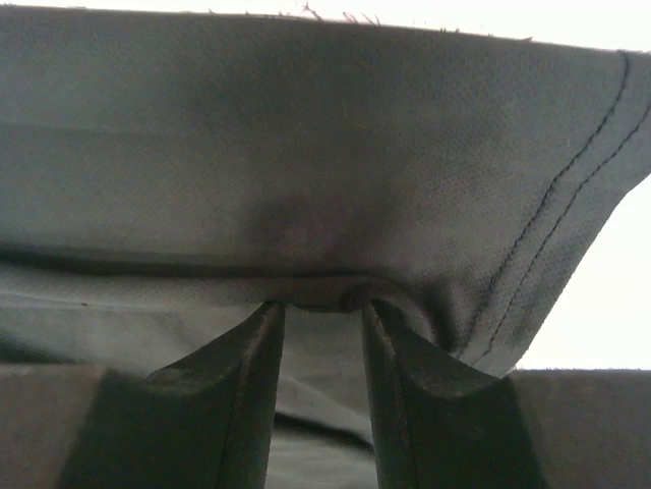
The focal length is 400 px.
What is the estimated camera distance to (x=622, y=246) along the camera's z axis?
132mm

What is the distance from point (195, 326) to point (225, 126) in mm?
86

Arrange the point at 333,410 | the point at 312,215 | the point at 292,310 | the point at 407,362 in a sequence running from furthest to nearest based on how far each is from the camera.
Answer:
the point at 333,410 → the point at 292,310 → the point at 312,215 → the point at 407,362

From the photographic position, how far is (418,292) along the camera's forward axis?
0.462 ft

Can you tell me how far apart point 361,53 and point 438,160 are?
0.116 feet

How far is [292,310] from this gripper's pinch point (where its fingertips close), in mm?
12

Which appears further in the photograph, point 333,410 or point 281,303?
point 333,410

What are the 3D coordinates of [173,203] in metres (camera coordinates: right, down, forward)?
(-0.048, -0.014, 0.126)

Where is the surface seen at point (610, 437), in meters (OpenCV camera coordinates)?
(0.022, 0.015, 0.031)

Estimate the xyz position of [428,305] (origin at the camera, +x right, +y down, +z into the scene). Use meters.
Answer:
(0.037, 0.020, 0.143)

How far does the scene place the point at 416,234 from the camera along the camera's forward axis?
0.127m

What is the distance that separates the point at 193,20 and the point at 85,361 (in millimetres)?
161

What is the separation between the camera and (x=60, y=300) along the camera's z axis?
147 millimetres

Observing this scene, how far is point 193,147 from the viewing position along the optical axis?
115mm

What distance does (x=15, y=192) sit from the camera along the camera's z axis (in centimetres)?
12.7

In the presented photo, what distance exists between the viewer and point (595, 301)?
149 millimetres

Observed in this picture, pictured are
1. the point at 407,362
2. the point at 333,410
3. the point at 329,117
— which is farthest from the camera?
the point at 333,410

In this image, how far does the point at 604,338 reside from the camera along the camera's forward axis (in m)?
0.162

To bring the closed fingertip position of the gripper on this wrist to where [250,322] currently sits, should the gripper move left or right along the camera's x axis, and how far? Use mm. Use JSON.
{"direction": "left", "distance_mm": 20}

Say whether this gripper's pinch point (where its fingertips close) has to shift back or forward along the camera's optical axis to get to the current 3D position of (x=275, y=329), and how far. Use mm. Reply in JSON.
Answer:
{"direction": "back", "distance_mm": 30}

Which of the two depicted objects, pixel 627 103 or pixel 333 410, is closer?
pixel 627 103

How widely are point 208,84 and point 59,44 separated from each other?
3.7 cm

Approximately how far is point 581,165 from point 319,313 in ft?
0.312

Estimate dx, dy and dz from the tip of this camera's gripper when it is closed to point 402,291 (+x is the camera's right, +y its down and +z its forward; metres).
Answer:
(0.028, -0.004, -0.008)

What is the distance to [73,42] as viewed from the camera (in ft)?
0.321

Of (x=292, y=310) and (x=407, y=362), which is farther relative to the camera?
(x=292, y=310)

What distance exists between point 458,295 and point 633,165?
0.063 metres
